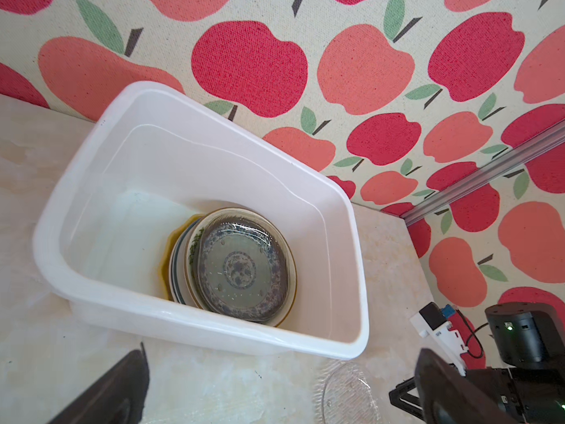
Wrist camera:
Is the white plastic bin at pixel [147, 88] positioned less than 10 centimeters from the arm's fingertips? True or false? false
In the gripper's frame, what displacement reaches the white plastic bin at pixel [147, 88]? left by 14.0 centimeters; up by 5.9 centimeters; forward by 26.0 centimeters
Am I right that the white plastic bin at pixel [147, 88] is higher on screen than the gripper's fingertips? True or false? true
